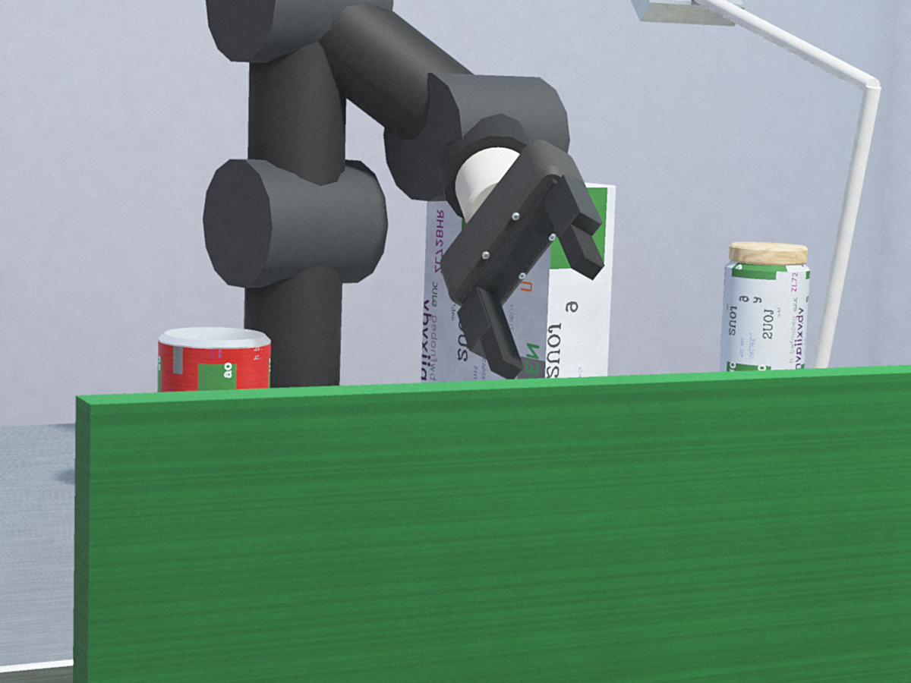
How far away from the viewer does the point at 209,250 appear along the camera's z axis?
145.5cm

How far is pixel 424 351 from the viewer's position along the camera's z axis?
1642 mm

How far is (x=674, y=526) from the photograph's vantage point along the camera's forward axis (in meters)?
0.788

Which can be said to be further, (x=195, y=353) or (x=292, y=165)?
(x=292, y=165)

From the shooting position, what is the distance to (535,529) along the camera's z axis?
76.1cm

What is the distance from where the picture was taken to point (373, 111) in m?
1.433

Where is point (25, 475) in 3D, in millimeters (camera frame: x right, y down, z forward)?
(-298, 93, 1376)

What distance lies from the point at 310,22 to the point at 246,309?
0.705 ft

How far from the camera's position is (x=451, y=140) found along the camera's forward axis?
55.09 inches

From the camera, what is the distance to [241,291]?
4127mm

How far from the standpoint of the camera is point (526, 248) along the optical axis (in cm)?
131.6

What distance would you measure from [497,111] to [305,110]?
0.448ft

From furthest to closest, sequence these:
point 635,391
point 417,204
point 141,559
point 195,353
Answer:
point 417,204 > point 195,353 > point 635,391 > point 141,559

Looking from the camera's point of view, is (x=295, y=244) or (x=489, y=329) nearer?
(x=489, y=329)

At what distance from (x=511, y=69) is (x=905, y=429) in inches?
142.56

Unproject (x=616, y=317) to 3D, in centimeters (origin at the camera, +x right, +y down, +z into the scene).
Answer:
(37.6, -5.6, 463.1)

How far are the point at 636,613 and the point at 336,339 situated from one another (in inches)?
27.41
